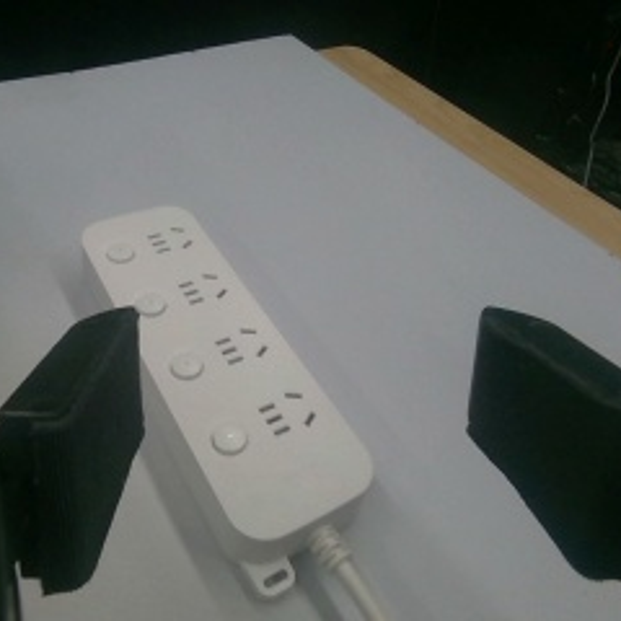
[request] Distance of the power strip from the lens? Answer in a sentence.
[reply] From the viewpoint of this photo, the power strip is 9.3 inches away.
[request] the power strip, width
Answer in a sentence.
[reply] In reality, the power strip is 2.8 inches wide.
